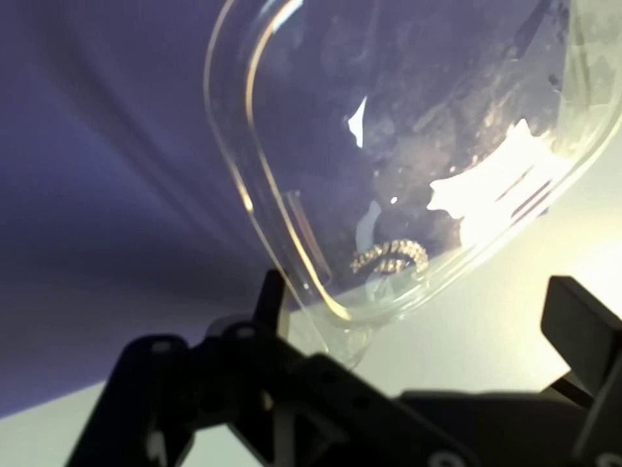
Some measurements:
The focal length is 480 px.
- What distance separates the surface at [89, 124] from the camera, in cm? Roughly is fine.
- Approx. 13 centimetres
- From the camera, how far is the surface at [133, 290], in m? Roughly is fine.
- Approx. 0.15 metres
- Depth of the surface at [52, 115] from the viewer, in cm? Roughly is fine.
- Approx. 12 centimetres
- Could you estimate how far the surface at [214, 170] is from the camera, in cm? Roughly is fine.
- Approx. 15 centimetres
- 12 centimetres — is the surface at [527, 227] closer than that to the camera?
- No
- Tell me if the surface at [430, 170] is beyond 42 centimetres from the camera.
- No
